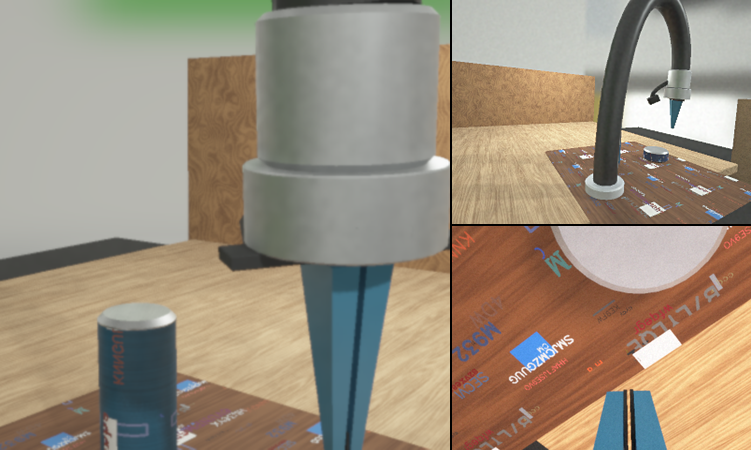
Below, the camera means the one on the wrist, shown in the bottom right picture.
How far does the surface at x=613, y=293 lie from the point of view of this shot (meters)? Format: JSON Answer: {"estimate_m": 0.206}
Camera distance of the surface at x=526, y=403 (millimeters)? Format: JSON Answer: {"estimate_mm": 244}
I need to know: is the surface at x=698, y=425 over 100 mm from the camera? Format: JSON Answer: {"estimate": true}
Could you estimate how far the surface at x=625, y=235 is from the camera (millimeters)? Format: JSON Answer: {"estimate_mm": 156}
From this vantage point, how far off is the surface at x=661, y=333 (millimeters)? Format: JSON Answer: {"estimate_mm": 217}
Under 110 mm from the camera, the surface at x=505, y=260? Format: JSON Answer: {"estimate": false}
